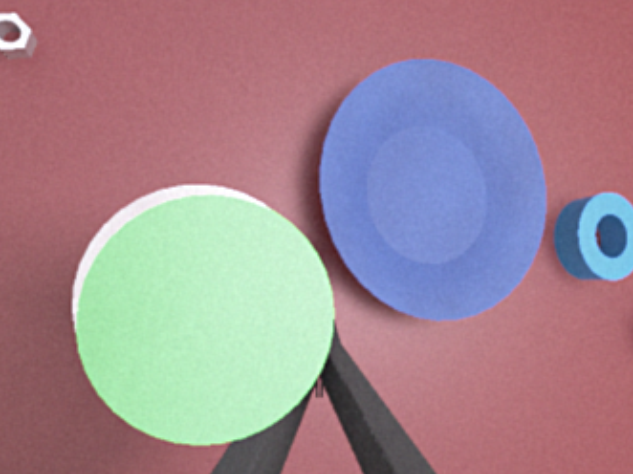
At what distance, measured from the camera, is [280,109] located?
0.752 ft

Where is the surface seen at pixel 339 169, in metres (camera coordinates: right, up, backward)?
(0.013, 0.037, -0.220)

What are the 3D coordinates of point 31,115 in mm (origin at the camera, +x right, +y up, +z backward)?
(-140, 58, -188)

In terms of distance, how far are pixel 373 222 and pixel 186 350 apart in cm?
19.9

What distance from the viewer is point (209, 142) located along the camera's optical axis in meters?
0.214

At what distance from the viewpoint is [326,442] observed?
21.1 cm

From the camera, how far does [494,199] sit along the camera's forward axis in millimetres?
263

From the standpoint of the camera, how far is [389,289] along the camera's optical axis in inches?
8.59

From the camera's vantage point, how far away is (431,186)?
251mm

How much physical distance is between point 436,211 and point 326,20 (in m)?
0.137

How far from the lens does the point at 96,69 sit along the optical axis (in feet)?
0.659

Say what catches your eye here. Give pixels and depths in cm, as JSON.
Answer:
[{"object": "nut", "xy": [8, 25], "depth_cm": 18.7}, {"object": "bottle", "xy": [201, 314], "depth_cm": 4.4}, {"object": "plate", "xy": [433, 190], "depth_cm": 25.1}]

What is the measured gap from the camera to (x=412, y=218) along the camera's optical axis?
243 millimetres
